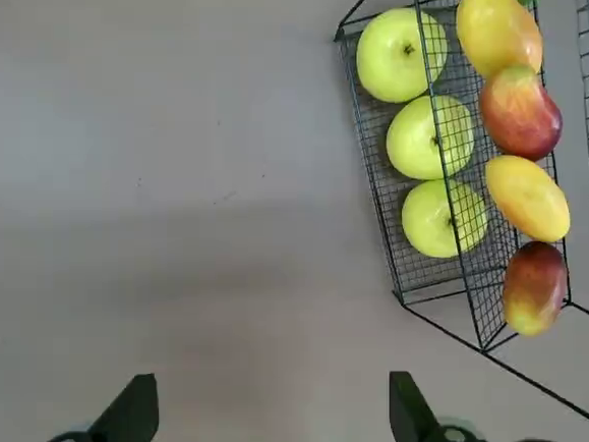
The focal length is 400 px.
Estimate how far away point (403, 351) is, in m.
0.646
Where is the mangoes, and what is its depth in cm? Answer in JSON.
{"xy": [528, 198], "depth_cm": 38.6}
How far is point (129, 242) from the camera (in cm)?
61.7
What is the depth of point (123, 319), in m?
0.640
